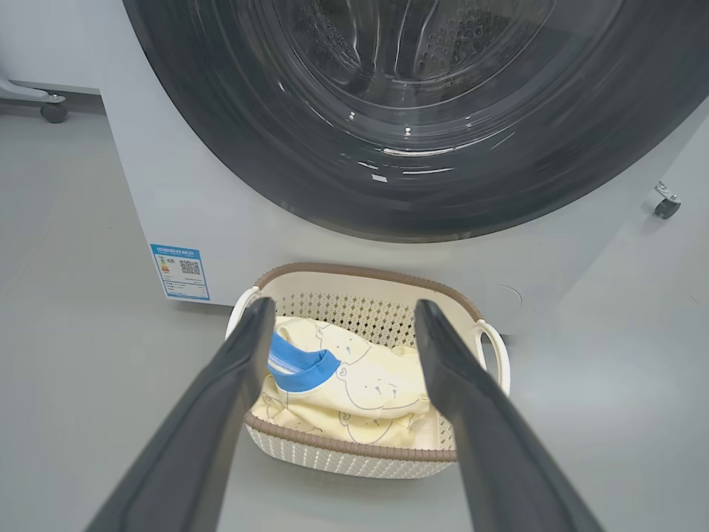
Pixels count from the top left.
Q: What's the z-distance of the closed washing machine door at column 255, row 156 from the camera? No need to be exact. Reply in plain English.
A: In this image, the depth of the closed washing machine door at column 255, row 156 is roughly 13 in.
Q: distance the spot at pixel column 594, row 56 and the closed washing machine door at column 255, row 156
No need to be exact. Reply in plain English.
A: The spot at pixel column 594, row 56 and the closed washing machine door at column 255, row 156 are 12 in apart.
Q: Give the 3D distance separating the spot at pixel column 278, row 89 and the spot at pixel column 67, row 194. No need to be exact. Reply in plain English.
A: The 3D distance between the spot at pixel column 278, row 89 and the spot at pixel column 67, row 194 comes to 26 in.
